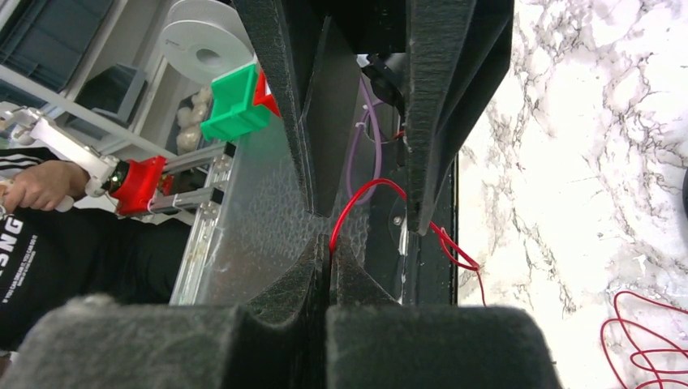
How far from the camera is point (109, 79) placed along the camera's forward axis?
69.74 inches

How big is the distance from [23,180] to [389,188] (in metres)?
0.804

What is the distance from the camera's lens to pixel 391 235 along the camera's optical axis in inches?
19.38

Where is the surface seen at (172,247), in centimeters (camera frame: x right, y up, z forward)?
(-44.0, -12.9, 88.8)

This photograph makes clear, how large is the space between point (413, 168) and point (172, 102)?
2.592 meters

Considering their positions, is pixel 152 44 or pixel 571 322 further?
pixel 152 44

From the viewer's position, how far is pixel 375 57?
42.4 centimetres

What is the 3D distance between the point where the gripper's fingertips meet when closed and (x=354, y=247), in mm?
376

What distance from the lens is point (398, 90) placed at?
1.458ft

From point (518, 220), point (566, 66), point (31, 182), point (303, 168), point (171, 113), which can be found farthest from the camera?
point (171, 113)

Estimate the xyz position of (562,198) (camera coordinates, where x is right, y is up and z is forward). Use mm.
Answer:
(242, -2, 391)

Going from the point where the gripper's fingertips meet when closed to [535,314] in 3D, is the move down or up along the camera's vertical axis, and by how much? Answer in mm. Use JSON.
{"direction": "down", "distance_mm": 104}

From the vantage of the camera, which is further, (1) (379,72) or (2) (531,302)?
(1) (379,72)

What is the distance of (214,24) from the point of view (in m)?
0.698

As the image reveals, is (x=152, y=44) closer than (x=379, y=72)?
No

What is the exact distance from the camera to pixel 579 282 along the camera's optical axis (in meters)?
0.352

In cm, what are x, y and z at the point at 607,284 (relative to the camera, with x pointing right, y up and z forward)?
(25.4, -8.6, 33.9)

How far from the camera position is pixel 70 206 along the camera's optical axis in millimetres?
845

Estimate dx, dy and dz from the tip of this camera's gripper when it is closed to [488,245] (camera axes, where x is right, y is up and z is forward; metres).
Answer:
(0.175, -0.040, 0.268)

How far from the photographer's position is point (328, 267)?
0.105 meters

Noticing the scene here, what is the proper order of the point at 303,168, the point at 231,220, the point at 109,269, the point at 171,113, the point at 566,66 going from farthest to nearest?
the point at 171,113 > the point at 109,269 > the point at 231,220 > the point at 566,66 > the point at 303,168

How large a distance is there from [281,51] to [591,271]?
0.379 m

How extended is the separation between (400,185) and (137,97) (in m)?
1.802

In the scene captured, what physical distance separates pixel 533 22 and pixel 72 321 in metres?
0.610

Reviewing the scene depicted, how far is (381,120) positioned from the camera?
1.925ft

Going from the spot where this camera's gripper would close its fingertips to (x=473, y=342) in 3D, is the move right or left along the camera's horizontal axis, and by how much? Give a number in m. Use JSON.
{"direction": "right", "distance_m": 0.017}

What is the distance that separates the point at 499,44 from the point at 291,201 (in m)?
0.539
